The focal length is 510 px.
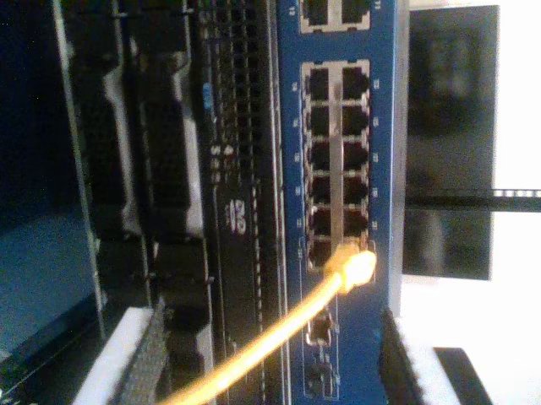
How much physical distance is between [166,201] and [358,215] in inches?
3.16

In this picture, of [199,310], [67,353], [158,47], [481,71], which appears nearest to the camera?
[158,47]

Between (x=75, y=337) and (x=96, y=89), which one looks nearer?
(x=96, y=89)

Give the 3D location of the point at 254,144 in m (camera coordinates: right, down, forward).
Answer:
(-0.009, -0.022, 0.203)

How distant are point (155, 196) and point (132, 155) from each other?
0.019 metres

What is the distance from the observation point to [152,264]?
0.227m

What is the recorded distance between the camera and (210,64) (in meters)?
0.198

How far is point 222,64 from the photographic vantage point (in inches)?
7.77

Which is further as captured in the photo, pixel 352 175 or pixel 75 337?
pixel 75 337

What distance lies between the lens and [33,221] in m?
0.352

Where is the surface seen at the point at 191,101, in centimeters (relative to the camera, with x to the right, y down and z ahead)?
(-3.3, -3.9, 20.2)

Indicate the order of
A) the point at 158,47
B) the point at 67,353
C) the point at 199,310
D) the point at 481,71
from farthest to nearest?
the point at 481,71 → the point at 67,353 → the point at 199,310 → the point at 158,47

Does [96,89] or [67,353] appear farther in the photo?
[67,353]

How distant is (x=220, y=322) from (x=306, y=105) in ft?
0.334

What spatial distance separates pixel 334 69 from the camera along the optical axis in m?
0.199

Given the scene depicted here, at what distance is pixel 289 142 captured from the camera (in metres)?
0.209

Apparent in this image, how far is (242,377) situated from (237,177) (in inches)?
3.64

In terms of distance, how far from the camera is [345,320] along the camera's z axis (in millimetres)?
226

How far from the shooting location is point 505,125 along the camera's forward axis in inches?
35.02

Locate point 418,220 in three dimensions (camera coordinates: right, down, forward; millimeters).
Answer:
(265, 37, 968)

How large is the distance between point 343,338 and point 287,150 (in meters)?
0.087

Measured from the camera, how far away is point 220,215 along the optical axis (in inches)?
8.41

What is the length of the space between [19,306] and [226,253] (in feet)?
0.664
